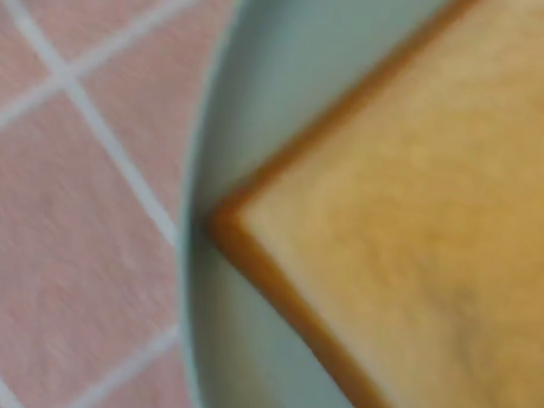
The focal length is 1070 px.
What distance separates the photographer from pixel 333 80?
0.687ft

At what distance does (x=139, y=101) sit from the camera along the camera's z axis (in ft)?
0.659

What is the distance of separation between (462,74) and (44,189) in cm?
7.8

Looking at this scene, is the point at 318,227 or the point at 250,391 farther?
the point at 250,391

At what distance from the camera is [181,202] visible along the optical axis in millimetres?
193

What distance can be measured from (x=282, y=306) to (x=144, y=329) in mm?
28

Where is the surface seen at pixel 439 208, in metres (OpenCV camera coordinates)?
(0.030, 0.001, 0.192)

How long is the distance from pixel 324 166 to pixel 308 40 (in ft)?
0.111

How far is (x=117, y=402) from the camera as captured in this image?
0.199 metres

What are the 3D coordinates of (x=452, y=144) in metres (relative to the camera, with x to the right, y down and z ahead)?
(0.033, -0.011, 0.193)

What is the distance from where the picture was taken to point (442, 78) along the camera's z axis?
0.192m

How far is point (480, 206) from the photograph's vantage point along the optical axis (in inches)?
7.65

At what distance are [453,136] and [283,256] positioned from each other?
3.9 cm

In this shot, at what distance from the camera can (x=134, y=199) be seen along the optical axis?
0.658 ft

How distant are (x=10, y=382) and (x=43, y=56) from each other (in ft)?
0.191

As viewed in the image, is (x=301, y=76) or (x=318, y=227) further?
(x=301, y=76)

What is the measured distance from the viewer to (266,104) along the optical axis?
0.204 metres

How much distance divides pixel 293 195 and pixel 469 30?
0.046 metres

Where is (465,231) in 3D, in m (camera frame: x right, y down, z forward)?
(0.035, 0.005, 0.193)

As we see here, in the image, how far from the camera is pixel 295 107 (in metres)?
0.205
